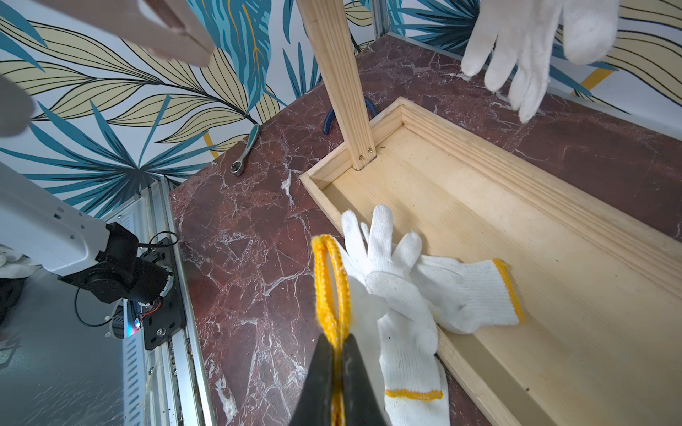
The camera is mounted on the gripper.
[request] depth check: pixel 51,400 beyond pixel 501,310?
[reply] yes
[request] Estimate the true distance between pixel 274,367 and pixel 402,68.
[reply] around 619 mm
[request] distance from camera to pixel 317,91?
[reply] around 629 mm
